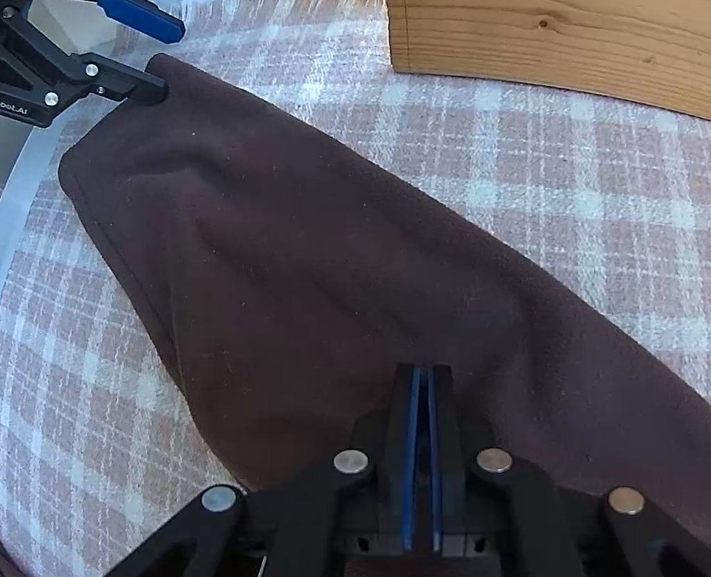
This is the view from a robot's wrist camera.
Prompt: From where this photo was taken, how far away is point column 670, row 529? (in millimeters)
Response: 48 mm

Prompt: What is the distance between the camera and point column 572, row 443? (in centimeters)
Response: 11.3 cm

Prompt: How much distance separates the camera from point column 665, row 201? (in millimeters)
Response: 133 mm

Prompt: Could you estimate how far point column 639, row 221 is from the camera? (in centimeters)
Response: 13.4 cm

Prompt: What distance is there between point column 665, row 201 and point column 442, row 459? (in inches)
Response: 5.4 in

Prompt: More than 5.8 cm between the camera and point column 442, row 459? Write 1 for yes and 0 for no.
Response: 1

